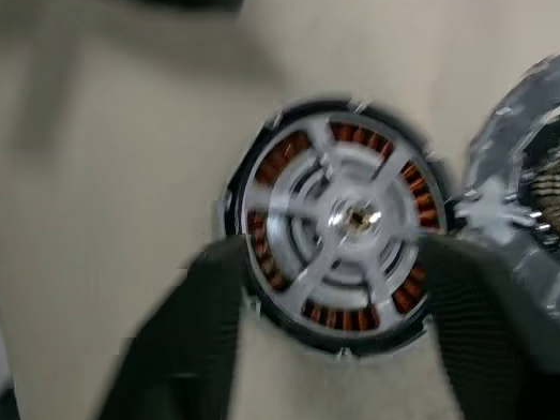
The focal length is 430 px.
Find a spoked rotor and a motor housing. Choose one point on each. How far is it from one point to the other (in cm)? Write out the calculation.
Spoked rotor: pixel (345, 219), depth ≈ 14.9 cm
Motor housing: pixel (269, 174), depth ≈ 15.0 cm
Difference across the image ≈ 3.1 cm
Depth difference = 15.0 - 14.9 = 0.1 cm
Straight-line distance = sqrt(difference across the image^2 + depth difference^2) = sqrt(3.1^2 + 0.1^2) = 3.1 cm
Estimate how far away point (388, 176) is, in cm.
15.4
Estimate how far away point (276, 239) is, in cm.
14.6
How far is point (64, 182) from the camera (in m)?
0.156
